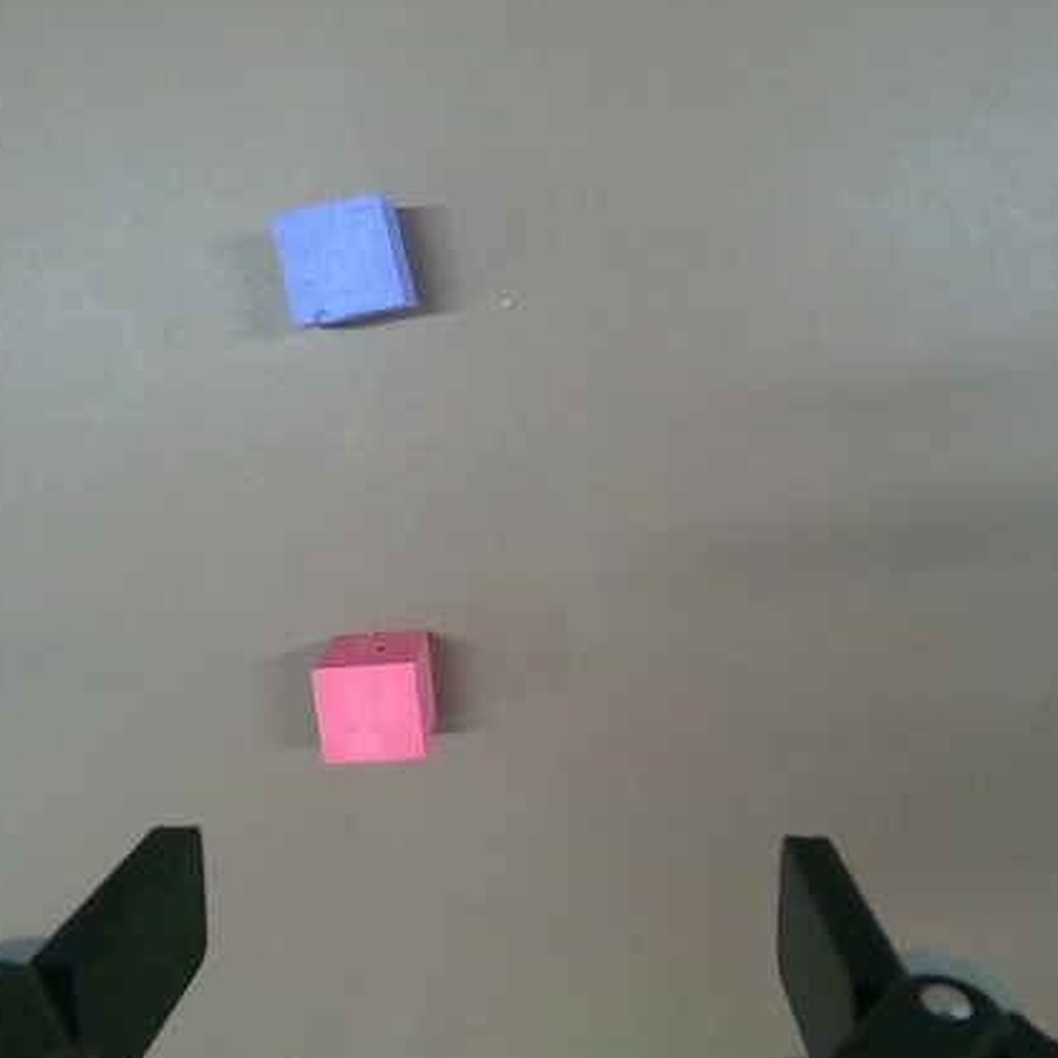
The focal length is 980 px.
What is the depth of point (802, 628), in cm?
61.5
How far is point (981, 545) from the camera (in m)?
0.61
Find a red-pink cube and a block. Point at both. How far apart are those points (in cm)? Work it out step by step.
Red-pink cube: pixel (371, 676), depth ≈ 55.9 cm
Block: pixel (341, 253), depth ≈ 51.4 cm
Offset across the image ≈ 23.0 cm
Depth offset = 55.9 − 51.4 = 4.5 cm
Distance = √(offset across the image² + depth offset²) = √(23.0² + 4.5²) = 23.4 cm
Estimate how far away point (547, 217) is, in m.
0.57
